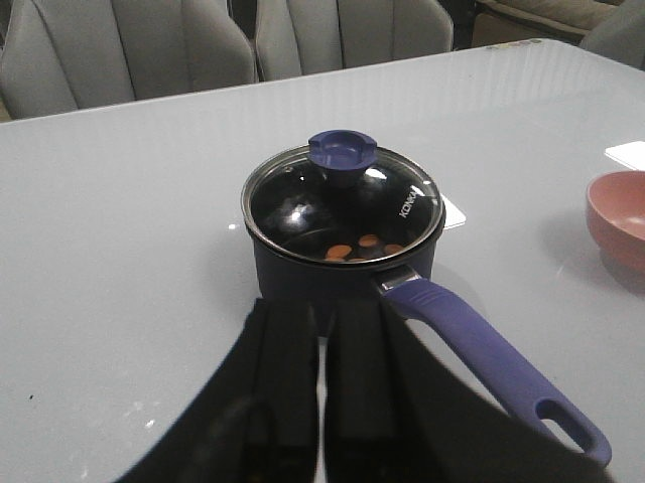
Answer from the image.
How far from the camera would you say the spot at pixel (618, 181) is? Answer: 0.505 metres
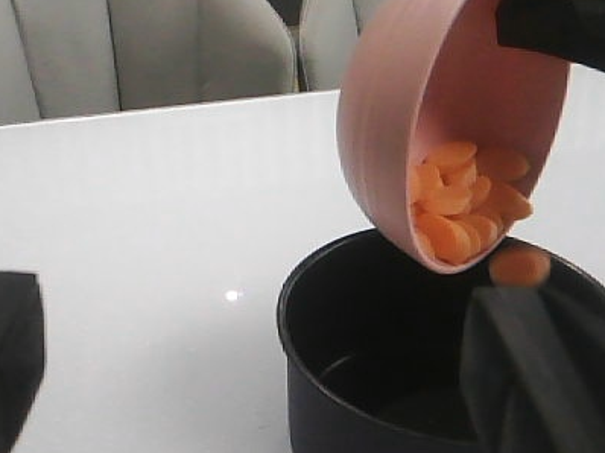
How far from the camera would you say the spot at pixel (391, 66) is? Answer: 0.279 metres
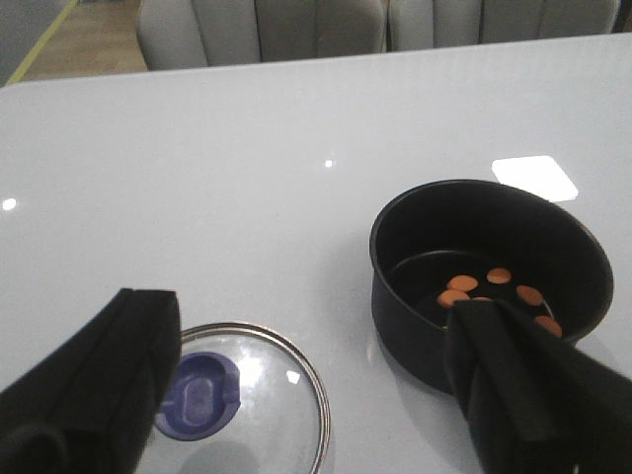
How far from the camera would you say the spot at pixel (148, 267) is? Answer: 0.471 metres
